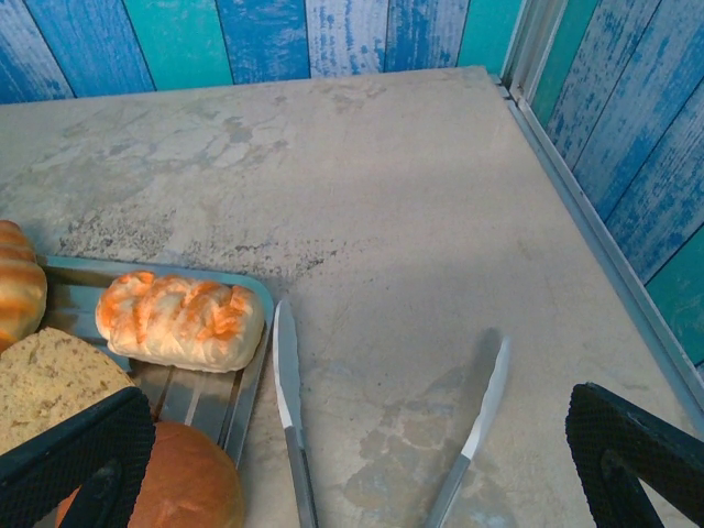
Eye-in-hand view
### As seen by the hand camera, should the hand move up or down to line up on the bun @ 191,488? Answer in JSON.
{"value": "down"}

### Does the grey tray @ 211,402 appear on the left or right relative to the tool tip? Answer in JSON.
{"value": "left"}

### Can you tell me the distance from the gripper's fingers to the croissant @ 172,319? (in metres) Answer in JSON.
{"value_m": 0.219}

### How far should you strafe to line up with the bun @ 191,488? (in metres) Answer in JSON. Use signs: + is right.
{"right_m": -0.084}

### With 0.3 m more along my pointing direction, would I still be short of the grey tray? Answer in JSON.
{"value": false}

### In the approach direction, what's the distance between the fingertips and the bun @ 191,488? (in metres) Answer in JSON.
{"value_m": 0.069}

